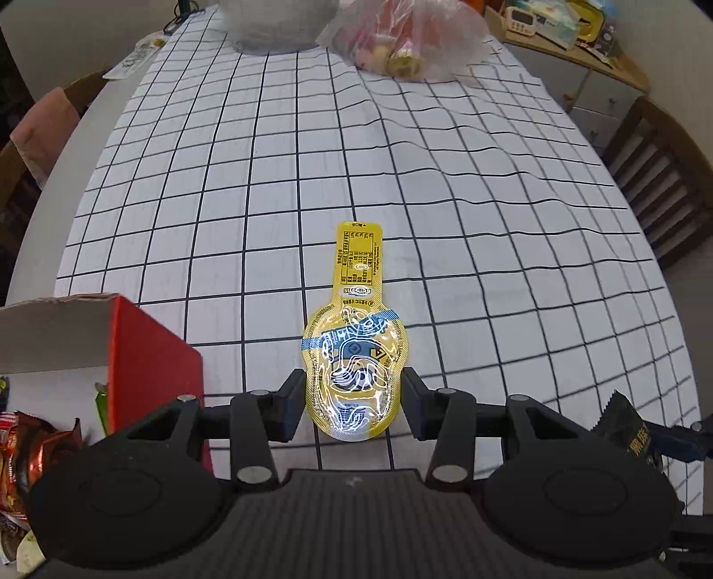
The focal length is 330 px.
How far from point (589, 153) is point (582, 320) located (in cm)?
27.6

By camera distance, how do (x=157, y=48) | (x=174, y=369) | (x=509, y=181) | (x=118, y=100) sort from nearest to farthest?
(x=174, y=369)
(x=509, y=181)
(x=118, y=100)
(x=157, y=48)

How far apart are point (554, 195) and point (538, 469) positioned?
0.34 meters

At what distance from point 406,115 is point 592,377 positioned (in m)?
0.34

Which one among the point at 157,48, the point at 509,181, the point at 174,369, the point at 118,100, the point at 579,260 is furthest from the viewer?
the point at 157,48

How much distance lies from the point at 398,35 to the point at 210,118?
25.9 cm

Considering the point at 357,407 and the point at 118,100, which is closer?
the point at 357,407

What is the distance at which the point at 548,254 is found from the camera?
271 mm

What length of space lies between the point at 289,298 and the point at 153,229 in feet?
0.50

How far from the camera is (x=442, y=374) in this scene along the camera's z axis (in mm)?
225

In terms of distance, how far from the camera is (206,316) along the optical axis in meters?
0.23

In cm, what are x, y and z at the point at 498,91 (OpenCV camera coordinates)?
(21.6, -30.2, 39.0)

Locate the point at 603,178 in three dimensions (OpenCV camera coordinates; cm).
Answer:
(33.3, -15.7, 33.0)

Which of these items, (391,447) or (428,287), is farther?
(428,287)

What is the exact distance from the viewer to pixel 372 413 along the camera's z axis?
137mm

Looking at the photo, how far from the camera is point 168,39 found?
458 millimetres

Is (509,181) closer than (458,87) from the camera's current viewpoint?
Yes

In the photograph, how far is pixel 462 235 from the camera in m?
0.27

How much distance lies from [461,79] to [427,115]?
13.5cm

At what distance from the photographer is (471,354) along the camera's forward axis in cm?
23.1

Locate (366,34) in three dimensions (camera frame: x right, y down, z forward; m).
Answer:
(0.018, -0.350, 0.344)

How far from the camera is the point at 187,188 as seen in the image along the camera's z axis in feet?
0.94

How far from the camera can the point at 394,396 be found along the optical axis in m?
0.14
